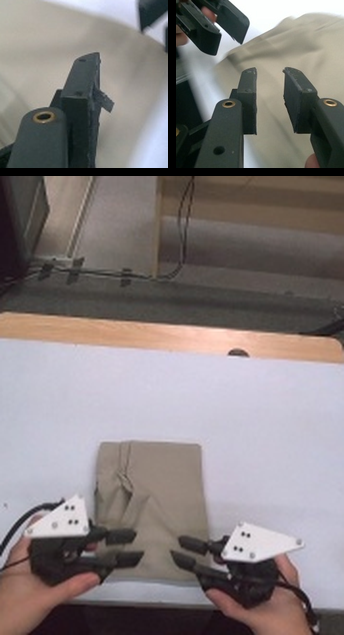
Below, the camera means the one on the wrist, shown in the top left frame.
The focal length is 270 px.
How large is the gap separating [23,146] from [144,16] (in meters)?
0.123

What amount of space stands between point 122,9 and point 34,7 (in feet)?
0.307

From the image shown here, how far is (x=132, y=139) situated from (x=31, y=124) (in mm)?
124

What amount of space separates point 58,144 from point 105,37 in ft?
0.635

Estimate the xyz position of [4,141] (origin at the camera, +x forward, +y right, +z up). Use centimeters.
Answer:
(16.5, -4.7, -3.4)

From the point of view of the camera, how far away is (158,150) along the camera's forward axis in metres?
0.182

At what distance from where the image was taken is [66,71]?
20.9cm

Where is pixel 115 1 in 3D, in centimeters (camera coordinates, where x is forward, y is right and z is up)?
(28.8, 3.5, 9.1)

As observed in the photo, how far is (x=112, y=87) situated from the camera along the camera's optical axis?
0.208 meters

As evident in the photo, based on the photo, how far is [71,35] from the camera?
23.8 centimetres

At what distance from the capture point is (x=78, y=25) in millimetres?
250

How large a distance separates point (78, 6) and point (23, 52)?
0.090 m

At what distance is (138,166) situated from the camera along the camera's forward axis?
0.171 meters

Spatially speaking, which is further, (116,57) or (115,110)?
(116,57)

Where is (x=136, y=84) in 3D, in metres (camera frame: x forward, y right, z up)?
(0.215, 0.044, 0.000)

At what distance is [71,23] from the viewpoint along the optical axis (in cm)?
24.9

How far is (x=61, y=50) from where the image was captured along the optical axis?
22.2 cm

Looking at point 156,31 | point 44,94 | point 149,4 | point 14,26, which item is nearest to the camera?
point 149,4

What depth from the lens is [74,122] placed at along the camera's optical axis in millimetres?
78

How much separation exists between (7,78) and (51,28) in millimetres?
68

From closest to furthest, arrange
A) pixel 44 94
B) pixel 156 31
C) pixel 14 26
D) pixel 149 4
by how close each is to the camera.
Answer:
pixel 149 4
pixel 44 94
pixel 14 26
pixel 156 31

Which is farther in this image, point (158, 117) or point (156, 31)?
point (156, 31)
